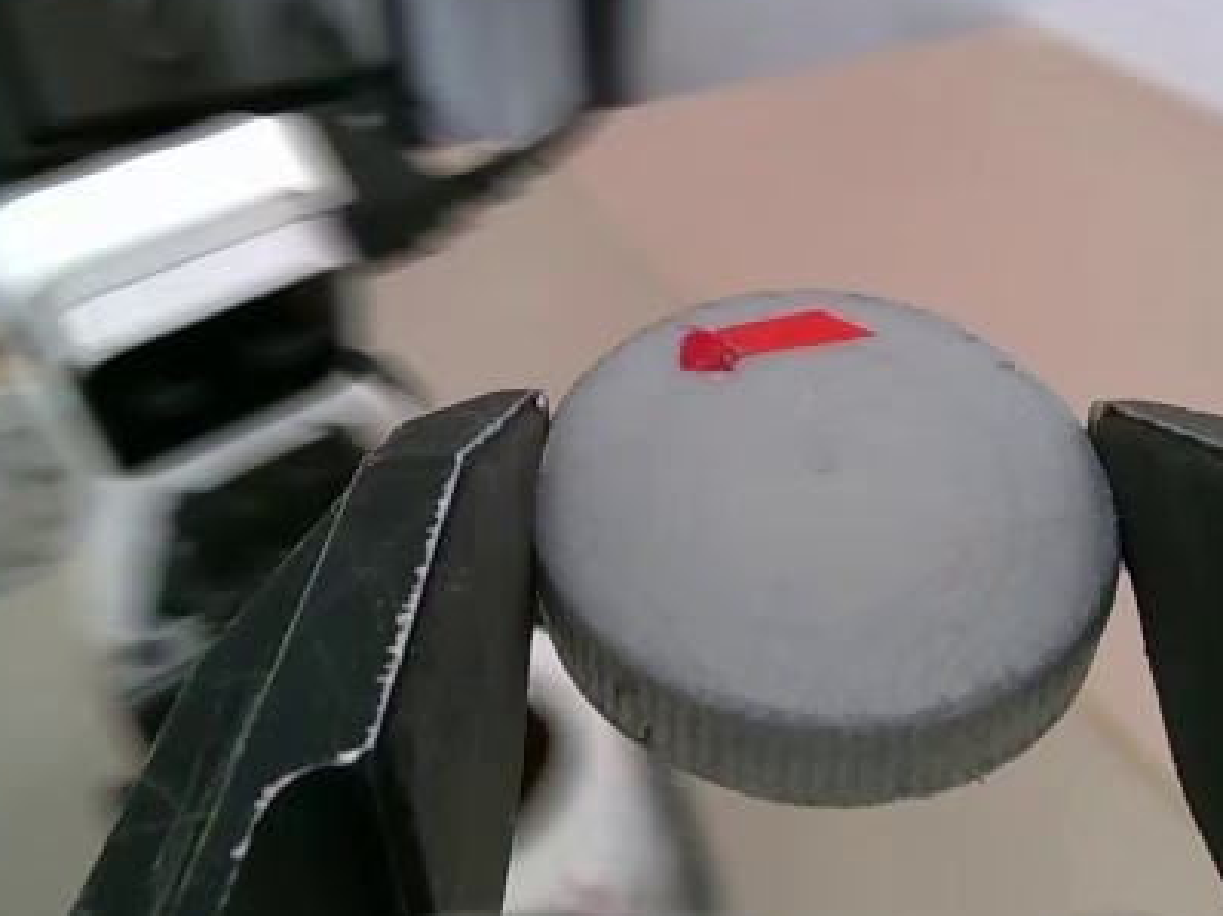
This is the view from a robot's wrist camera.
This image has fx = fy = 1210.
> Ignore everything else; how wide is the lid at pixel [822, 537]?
Somewhere near 4.5 cm.
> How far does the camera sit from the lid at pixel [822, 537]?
The camera is 9.2 cm from the lid at pixel [822, 537].
